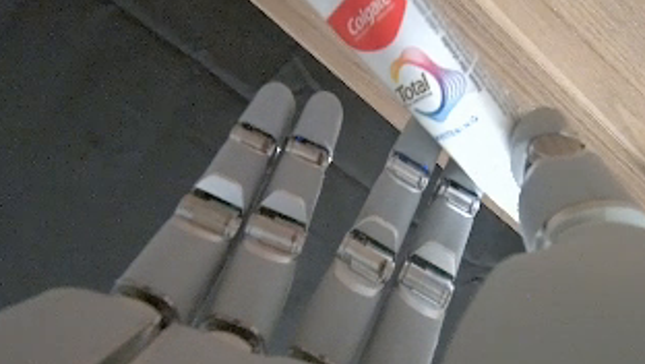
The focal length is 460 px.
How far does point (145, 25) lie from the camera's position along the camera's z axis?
24.90 inches

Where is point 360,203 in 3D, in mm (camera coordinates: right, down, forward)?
(56, 30, 650)

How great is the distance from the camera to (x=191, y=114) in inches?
24.98

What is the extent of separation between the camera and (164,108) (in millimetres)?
632

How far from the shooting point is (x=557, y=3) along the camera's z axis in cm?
26.5

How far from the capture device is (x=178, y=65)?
63.5 cm

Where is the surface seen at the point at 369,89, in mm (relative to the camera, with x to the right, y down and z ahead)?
(61, -104, 598)

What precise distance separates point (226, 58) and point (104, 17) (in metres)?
0.15

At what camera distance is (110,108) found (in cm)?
62.7

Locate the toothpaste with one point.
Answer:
(404, 61)

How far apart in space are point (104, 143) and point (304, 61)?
0.28m

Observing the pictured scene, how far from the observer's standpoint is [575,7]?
0.849 ft

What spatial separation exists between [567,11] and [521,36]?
4.3 centimetres

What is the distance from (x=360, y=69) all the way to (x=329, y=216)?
191mm

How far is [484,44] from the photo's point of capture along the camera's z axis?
0.34 m
